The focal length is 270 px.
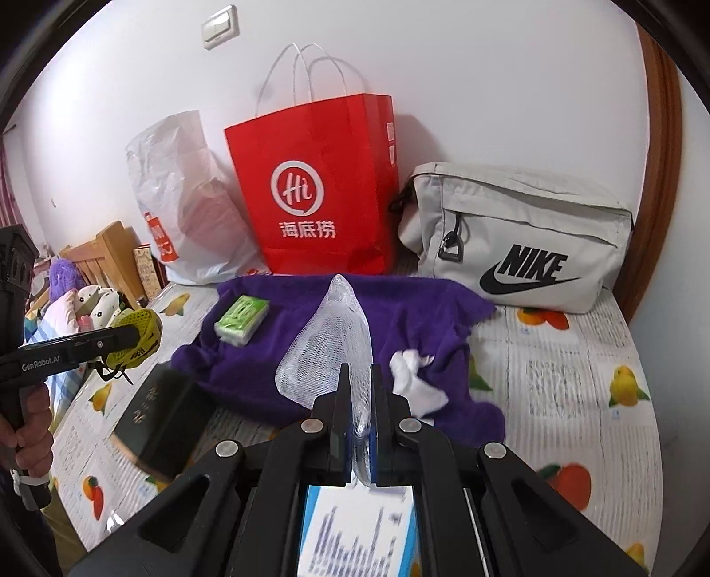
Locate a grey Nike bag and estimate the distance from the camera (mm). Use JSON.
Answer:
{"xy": [524, 240], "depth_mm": 285}

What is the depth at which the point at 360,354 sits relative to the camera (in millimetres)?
136

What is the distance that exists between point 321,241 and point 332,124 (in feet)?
0.58

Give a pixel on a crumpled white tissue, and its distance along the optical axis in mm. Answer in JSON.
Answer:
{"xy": [415, 386], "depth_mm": 243}

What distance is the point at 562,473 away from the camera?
16.7 centimetres

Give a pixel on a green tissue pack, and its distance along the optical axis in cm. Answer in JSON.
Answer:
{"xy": [242, 320], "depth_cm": 34.4}

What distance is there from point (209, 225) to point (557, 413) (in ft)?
1.83

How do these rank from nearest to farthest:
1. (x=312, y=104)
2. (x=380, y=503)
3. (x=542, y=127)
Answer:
(x=380, y=503) → (x=312, y=104) → (x=542, y=127)

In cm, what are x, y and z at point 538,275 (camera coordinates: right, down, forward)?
(22.7, -3.3, 29.6)

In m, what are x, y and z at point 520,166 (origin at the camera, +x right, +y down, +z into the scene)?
(0.259, -0.218, 0.348)

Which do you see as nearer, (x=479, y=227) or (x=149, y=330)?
(x=149, y=330)

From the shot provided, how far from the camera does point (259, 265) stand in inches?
19.24

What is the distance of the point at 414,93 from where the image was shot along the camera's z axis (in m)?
0.33

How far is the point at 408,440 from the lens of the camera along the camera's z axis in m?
0.07

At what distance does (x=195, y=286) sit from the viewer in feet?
1.60

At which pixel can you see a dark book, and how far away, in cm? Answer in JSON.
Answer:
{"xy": [160, 417], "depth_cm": 20.1}

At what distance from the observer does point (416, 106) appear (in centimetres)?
34.0

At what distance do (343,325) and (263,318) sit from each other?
257mm

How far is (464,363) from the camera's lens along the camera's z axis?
254 mm

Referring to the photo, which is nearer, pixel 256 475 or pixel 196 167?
pixel 256 475

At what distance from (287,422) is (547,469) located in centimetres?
25.6

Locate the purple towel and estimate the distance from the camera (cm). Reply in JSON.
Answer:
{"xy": [422, 320], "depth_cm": 33.9}

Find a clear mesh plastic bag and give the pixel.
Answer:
(333, 342)
